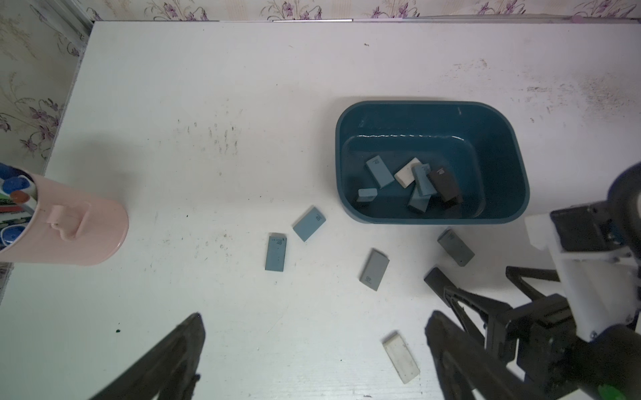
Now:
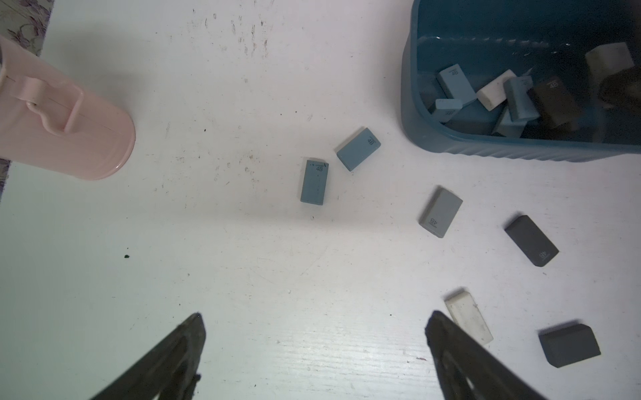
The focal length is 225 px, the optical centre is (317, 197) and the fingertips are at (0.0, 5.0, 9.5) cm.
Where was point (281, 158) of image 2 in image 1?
[249, 234]
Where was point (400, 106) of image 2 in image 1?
[337, 190]
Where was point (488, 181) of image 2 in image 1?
[408, 241]
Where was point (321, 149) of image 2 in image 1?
[280, 225]
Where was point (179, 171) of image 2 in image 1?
[165, 252]
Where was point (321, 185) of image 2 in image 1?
[281, 256]
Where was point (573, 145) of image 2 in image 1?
[459, 220]
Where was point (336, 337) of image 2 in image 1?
[297, 385]
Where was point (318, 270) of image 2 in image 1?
[281, 327]
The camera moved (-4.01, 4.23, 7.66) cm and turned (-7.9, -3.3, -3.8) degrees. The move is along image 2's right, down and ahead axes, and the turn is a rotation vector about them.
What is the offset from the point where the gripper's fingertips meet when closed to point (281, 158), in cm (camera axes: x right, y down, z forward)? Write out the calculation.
Same point in image 1: (249, 234)
Lens distortion: small, but non-square pixels can throw off triangulation
Depth ≈ 26.0 cm
Right of the camera ≈ -4.1 cm
Down from the camera ≈ -4.2 cm
Offset = (right, down, depth) - fingertips = (-4.1, -4.2, 26.0) - (0.0, 5.0, 9.5) = (-4.1, -9.2, 16.5) cm
Between the fingers? no
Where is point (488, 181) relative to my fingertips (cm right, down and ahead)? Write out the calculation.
Same point in image 1: (408, 241)
Lens distortion: small
With the camera's turn undone = (408, 241) rotated by (7.9, 3.3, 3.8) degrees = (419, 217)
Shift in x = 419 - 488 = -69 px
Pixels from centre = 419 - 317 = 102 px
Depth = (focal length * move right - pixels from centre * move ahead) / shift = (225 * (-4.01) - 102 * 7.66) / (-69) = (-902.25 - 781.32) / (-69) = -1683.57 / (-69) = 24.4 cm
Right of the camera = (x - centre x) * depth / focal length = (488 - 317) * 24.4 / 225 = 18.5 cm
Down from the camera = (y - centre y) * depth / focal length = (181 - 197) * 24.4 / 225 = -1.7 cm
Offset = (right, down, depth) - fingertips = (18.5, -1.7, 24.4) - (0.0, 5.0, 9.5) = (18.5, -6.7, 14.9) cm
Between the fingers? no
